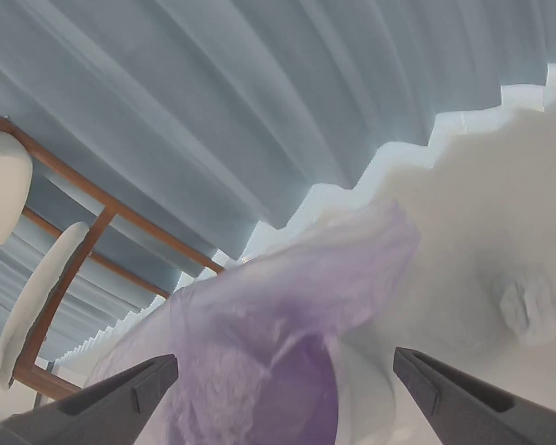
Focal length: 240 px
Q: How far does the spot at pixel (177,84) lie from the point of view of this shot?
A: 40.9 centimetres from the camera.
Q: How much farther off is the spot at pixel (438,86) than the spot at pixel (395,65)?
A: Approximately 6.7 centimetres.
Q: Now find how far the spot at pixel (438,86) is from the spot at pixel (303,191).
A: Around 43.3 centimetres.
Q: So how far is the spot at pixel (395,65) from the spot at pixel (165,99)?
A: Best guess: 43.9 centimetres.
